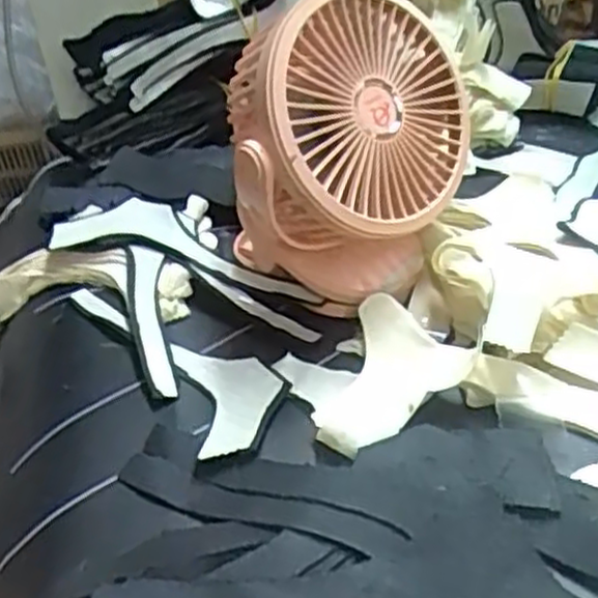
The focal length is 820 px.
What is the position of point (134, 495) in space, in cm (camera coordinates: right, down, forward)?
(-7.3, 8.7, 37.0)

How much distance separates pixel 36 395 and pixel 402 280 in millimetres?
217

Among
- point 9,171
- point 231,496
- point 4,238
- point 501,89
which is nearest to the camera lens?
point 231,496

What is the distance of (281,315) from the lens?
46.3 cm

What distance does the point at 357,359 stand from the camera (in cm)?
42.7

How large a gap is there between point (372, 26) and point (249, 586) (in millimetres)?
279

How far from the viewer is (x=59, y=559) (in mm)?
350

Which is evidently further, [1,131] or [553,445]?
[1,131]

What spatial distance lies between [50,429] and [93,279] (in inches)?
4.71

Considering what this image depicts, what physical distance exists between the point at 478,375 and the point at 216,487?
13.1 cm

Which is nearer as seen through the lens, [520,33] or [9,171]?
[520,33]

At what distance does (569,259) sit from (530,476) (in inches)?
5.84

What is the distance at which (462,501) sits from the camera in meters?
0.34

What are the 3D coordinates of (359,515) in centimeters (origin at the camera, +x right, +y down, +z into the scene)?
(2.5, 8.8, 33.4)

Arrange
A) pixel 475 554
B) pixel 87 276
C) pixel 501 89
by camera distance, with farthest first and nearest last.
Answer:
pixel 501 89 → pixel 87 276 → pixel 475 554

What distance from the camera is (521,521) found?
0.33 m

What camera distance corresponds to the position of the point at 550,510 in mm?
330

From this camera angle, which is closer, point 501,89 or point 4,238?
point 501,89

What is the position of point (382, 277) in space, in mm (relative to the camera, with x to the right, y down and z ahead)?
(48, -12, 460)

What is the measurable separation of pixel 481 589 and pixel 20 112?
51.09 inches

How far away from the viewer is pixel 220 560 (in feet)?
1.07

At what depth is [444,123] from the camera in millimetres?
440

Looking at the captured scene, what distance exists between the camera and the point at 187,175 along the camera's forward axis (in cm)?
56.2
